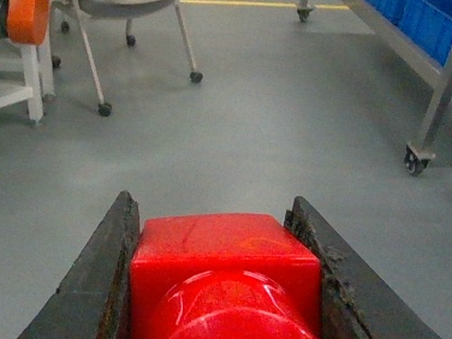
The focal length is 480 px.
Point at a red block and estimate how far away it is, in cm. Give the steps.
Location: (221, 290)
Edges: (131, 296), (320, 296)
Apparent size = 320 - 131 = 189 px
True size ≈ 3.1 cm
Depth = focal length · true size / apparent size = 480 · 3.1 / 189 = 7.9 cm
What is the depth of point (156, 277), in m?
0.08
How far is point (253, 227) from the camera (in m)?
0.09
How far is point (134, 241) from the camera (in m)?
0.10
